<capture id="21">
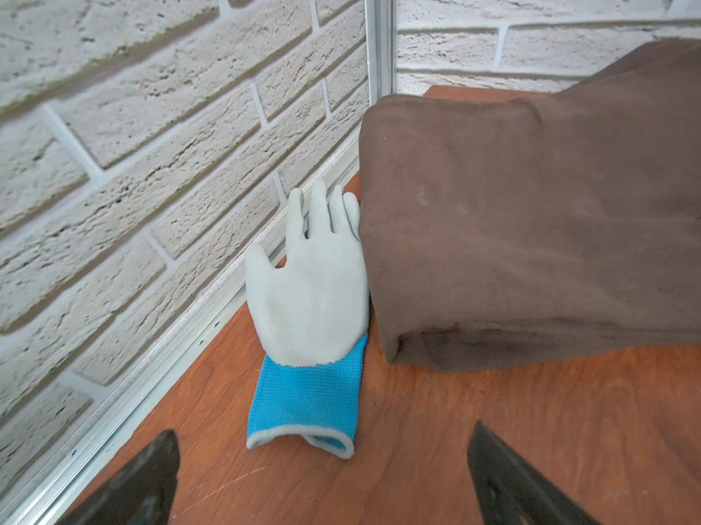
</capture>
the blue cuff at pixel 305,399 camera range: 17.9 cm
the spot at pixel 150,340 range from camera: 26.3 cm
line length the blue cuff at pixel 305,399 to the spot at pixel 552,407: 14.1 cm
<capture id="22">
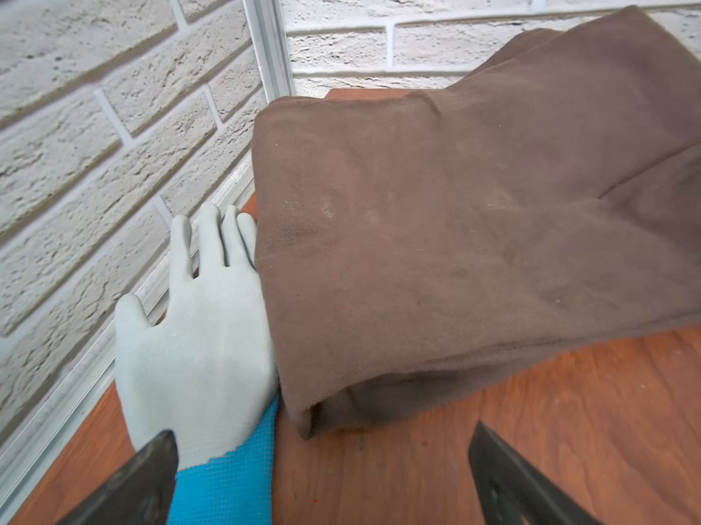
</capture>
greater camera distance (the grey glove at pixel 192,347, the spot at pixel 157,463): the grey glove at pixel 192,347
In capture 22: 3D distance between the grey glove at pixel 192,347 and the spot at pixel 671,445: 23.1 cm
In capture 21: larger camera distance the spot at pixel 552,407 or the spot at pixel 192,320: the spot at pixel 192,320
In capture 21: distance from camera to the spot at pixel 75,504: 16.3 cm
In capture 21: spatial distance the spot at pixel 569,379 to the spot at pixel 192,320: 29.6 cm
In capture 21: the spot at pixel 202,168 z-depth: 26.0 cm
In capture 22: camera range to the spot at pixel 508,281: 17.1 cm
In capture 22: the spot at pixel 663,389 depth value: 15.1 cm
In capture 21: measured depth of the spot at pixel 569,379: 18.1 cm
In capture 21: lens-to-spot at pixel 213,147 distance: 26.4 cm
